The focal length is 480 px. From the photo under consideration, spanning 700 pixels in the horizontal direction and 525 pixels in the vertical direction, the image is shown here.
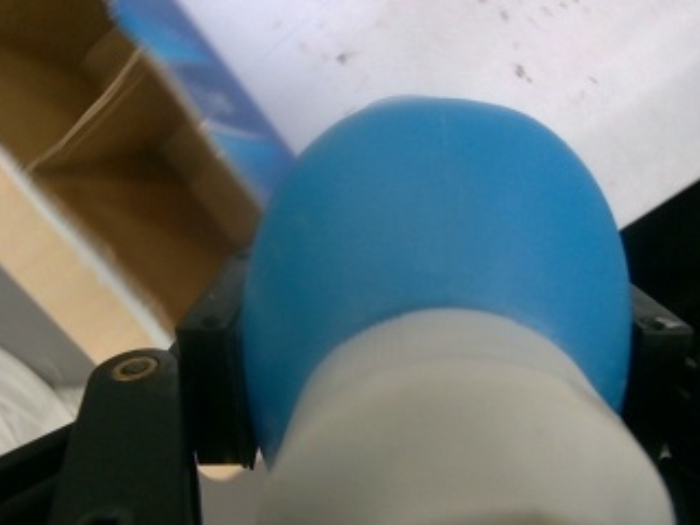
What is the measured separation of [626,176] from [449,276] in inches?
15.86

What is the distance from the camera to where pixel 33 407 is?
4.106 ft

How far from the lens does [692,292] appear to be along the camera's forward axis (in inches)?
19.57

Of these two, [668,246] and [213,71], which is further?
[668,246]

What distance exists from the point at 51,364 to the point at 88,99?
3.781ft

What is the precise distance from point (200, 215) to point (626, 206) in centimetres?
36.8

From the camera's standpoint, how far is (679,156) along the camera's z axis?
1.270 feet

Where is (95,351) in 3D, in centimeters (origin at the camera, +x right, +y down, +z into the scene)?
(-26.8, 9.4, 50.6)

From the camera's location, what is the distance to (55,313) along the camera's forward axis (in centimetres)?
49.7

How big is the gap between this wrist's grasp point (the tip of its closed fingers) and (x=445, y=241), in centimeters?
4.6

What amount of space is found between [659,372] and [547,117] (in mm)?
357

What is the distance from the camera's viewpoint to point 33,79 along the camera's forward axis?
1.069 ft

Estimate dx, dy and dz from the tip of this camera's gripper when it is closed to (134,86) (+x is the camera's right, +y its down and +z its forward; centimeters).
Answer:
(-13.3, -10.6, 15.3)

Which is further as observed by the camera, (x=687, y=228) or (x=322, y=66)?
(x=687, y=228)

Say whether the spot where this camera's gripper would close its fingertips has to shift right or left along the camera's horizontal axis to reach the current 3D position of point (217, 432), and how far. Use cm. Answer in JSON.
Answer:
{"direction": "left", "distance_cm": 3.6}

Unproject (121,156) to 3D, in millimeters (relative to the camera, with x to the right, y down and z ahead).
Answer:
(-168, -78, 352)

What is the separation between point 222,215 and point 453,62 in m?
0.237

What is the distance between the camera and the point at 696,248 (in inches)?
19.03

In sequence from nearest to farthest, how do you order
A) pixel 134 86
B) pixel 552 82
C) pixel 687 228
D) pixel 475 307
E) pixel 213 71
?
pixel 475 307 < pixel 134 86 < pixel 213 71 < pixel 552 82 < pixel 687 228

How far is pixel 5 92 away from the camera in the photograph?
0.290 metres

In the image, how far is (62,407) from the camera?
1.262 m

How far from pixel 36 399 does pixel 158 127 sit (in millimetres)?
1206

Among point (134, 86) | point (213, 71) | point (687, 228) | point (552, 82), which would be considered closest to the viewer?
point (134, 86)

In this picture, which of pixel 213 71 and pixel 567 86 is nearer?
pixel 213 71

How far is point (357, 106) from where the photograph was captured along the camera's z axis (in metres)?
0.396

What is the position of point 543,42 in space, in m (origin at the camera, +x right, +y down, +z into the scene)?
(0.154, -0.175, 0.372)

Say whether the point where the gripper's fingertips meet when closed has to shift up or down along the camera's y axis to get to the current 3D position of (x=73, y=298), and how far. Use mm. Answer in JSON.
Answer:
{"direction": "down", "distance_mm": 29}
